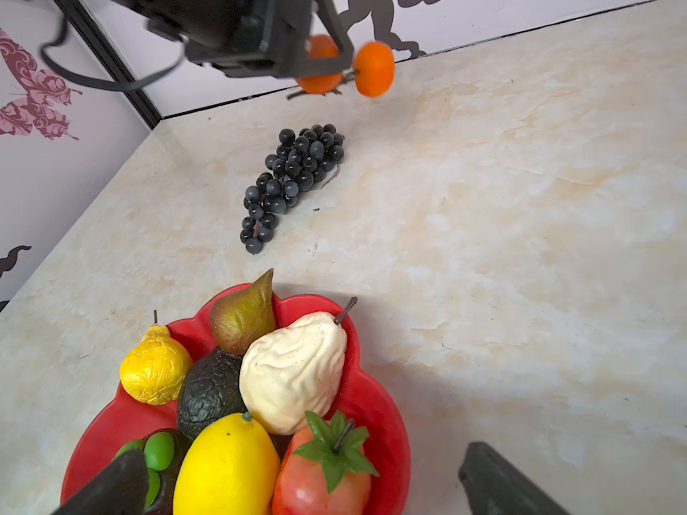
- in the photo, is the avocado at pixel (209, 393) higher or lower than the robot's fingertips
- Higher.
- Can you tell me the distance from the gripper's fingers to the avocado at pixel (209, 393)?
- 16 centimetres.
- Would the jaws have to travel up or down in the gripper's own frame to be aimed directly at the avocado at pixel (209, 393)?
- Down.
